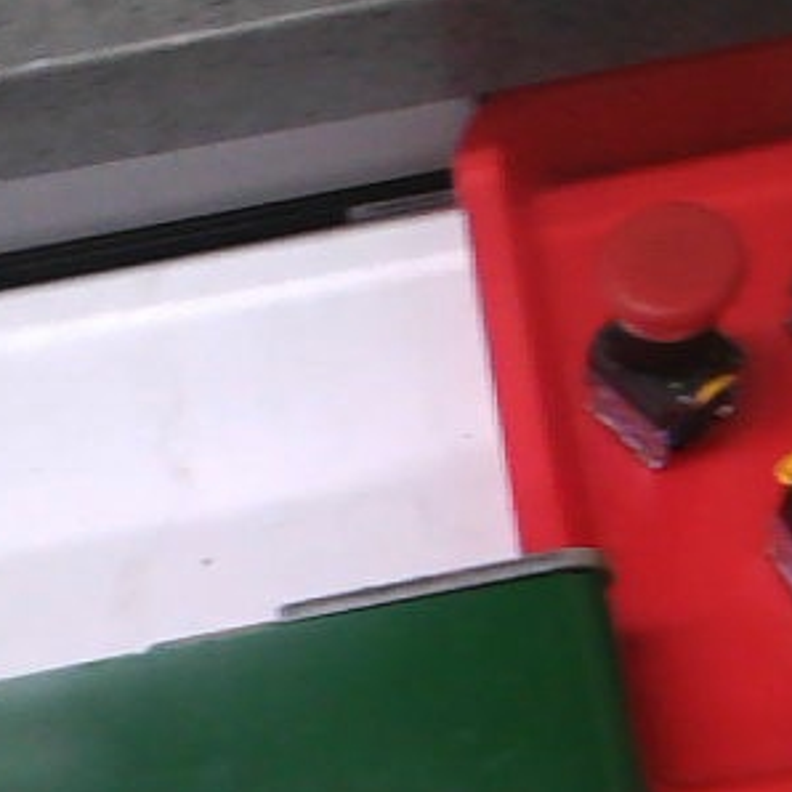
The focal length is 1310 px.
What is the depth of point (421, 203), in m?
0.45
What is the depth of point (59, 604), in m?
0.40
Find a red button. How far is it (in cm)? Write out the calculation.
Position in the image: (676, 256)
Edge pixels: (607, 294), (741, 249)
Apparent size = sqrt((741 - 607)**2 + (294 - 249)**2) = 141 px
True size ~ 3.5 cm
Depth = focal length * true size / apparent size = 1310 * 3.5 / 141 = 32.5 cm
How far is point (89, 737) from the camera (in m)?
0.31
